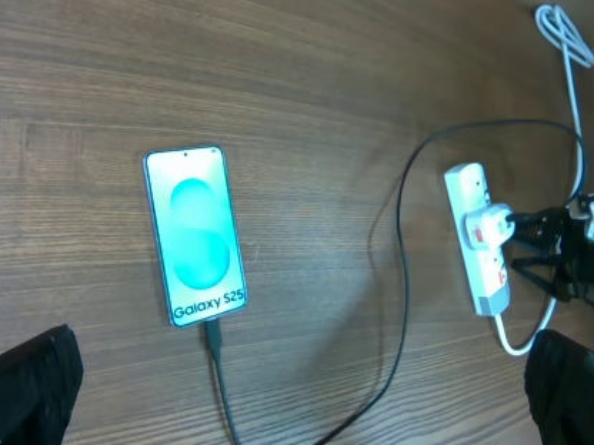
From the tips of the fingers, how far is it to the phone at pixel (200, 258) (mm)? Just the number.

306

